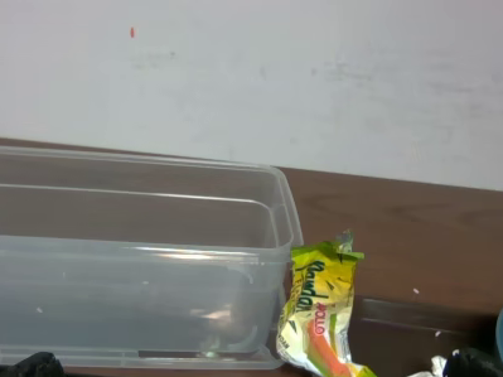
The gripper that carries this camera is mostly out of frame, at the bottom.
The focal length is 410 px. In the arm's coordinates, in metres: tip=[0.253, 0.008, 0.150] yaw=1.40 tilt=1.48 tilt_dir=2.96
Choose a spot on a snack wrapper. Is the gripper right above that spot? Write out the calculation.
Snack wrapper: at (319, 322)
Going straight down, the gripper lands: below the image
Error right in the image ~ 0.056 m
Error up in the image ~ 0.132 m
Image right, in the arm's axes = (cos(yaw), sin(yaw)) = (cos(1.40), sin(1.40)) = (0.170, 0.985)
Image up, in the arm's axes = (-sin(yaw), cos(yaw)) = (-0.985, 0.170)
Move = error right * image right + error up * image up = 0.056 * (0.170, 0.985) + 0.132 * (-0.985, 0.170) = (-0.120, 0.078) m
Target = tip + move = (0.253, 0.008) + (-0.120, 0.078) = (0.133, 0.086) m
Length of the move = sqrt((-0.120)**2 + 0.078**2) = 0.143 m
Lined up (within 0.02 m)? 0.143 >= 0.02, so no
